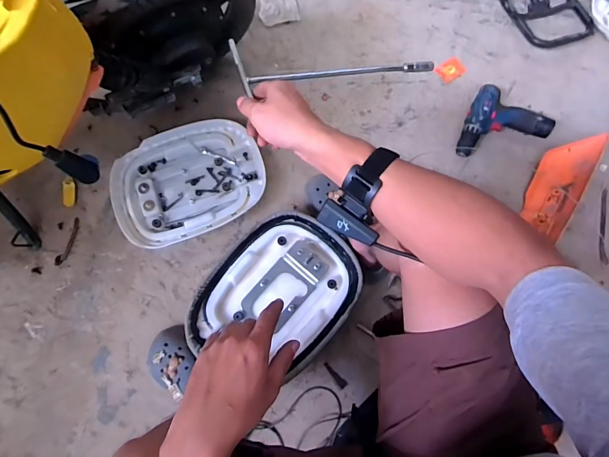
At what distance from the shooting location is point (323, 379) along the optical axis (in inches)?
30.67

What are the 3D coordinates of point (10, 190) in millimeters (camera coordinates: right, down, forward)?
(-699, -91, 857)

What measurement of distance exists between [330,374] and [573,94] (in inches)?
35.27

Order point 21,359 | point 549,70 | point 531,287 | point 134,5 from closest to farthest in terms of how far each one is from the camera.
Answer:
1. point 531,287
2. point 134,5
3. point 21,359
4. point 549,70

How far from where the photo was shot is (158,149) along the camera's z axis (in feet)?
2.866

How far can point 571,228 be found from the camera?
0.844 metres

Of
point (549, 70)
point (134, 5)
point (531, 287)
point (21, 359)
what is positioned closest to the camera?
point (531, 287)

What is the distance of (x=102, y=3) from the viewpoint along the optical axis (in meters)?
0.578

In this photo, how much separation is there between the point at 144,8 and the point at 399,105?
0.595 metres

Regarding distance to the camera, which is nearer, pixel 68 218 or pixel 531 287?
pixel 531 287

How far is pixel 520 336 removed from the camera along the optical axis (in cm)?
27.5

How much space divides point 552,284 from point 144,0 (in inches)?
26.70

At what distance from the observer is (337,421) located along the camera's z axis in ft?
2.489

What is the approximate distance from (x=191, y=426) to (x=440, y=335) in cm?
27.6

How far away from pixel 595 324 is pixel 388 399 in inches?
12.33

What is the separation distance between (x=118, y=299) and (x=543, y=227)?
965 millimetres

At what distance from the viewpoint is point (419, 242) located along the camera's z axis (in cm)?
34.7

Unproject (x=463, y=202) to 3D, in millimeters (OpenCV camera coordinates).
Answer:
(140, -23, 317)

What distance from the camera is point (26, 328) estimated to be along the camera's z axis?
77.1cm

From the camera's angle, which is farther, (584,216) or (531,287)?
(584,216)

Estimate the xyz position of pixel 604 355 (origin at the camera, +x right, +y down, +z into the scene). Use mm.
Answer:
(186, 79, 223)

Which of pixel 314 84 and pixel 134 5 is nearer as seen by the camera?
pixel 134 5

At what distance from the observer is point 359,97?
35.55 inches
